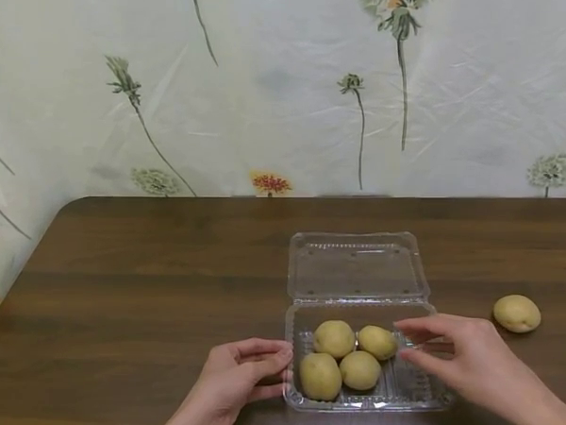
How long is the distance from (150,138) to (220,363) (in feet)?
1.193

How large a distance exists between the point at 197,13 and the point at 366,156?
1.077 ft

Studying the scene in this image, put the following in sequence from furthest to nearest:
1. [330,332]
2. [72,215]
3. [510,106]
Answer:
[72,215] → [510,106] → [330,332]

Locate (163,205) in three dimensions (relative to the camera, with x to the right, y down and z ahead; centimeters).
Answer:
(-19.9, -1.4, 78.3)

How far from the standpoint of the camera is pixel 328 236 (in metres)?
0.658

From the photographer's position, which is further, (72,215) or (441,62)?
(72,215)

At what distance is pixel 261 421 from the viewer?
51.8 cm

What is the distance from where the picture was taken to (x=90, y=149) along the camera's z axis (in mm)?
696

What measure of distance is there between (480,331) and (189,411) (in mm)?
278

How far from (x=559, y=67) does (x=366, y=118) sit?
0.242 meters

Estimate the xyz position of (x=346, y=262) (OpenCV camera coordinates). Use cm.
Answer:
(8.7, 7.6, 65.3)

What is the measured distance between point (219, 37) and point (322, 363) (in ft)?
1.422

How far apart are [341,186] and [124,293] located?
14.44 inches

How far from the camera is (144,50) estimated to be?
1.849 feet

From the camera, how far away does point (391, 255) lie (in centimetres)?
65.0

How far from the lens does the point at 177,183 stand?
75.2 centimetres

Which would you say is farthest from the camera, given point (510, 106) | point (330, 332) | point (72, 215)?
point (72, 215)

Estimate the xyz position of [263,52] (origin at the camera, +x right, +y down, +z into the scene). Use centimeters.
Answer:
(-2.4, -22.1, 56.9)

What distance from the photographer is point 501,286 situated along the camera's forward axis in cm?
62.9

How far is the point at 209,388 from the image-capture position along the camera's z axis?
45.3cm

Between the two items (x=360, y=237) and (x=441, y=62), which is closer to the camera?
(x=441, y=62)

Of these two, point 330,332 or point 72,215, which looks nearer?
point 330,332

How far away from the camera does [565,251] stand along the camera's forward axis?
2.130ft
